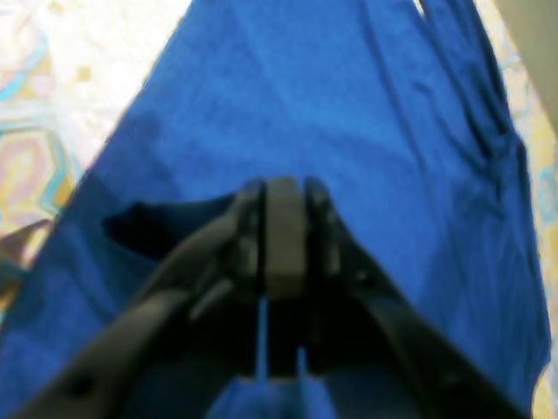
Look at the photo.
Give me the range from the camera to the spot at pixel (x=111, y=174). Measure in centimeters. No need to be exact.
24 cm.

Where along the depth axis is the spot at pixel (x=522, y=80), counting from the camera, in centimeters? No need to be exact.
73 cm.

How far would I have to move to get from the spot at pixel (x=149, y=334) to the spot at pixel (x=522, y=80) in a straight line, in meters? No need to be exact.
0.80 m.

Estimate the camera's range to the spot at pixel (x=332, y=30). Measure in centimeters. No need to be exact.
39 cm.

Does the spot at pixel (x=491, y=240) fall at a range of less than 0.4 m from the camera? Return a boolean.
False

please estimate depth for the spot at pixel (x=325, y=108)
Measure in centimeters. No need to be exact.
37 cm.

